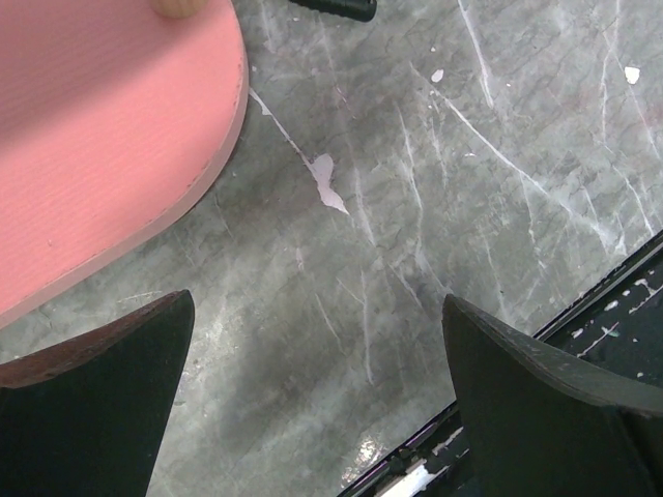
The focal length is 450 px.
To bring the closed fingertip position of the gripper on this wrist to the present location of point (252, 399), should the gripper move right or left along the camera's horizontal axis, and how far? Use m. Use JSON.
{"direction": "left", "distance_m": 0.032}

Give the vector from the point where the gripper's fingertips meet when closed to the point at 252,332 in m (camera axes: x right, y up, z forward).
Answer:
(-0.032, -0.022, 0.062)

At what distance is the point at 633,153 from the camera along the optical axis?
232 mm

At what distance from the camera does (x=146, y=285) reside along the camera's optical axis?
0.703 feet

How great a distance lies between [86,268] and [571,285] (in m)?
0.23

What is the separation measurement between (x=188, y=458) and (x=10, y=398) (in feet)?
0.50

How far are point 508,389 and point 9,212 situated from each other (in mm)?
204

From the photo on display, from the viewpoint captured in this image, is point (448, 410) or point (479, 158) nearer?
point (448, 410)

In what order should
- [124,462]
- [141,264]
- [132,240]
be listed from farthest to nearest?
[141,264] → [132,240] → [124,462]

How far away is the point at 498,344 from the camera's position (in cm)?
9.9

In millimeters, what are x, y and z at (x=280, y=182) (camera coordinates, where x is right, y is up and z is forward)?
(-26, 33, 225)

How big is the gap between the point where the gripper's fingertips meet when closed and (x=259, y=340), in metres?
0.07

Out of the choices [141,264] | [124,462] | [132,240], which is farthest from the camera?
[141,264]

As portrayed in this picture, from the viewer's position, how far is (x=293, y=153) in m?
0.23

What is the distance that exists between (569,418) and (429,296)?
148 mm

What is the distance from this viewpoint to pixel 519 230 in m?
0.22

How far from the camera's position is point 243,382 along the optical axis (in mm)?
208

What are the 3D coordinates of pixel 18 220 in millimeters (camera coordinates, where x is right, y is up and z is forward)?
(-133, 12, 189)

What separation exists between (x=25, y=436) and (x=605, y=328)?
0.23m

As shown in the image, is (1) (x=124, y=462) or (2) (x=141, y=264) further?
(2) (x=141, y=264)

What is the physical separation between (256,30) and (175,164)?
0.10 meters

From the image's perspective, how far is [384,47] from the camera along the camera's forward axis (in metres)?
0.24

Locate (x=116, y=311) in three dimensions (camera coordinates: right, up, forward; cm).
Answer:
(-10.2, -3.0, 21.2)

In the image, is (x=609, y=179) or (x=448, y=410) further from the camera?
(x=609, y=179)

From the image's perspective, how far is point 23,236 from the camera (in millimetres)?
188

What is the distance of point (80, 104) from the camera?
0.654 feet

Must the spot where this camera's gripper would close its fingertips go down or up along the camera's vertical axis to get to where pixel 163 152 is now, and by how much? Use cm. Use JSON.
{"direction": "up", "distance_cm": 6.0}
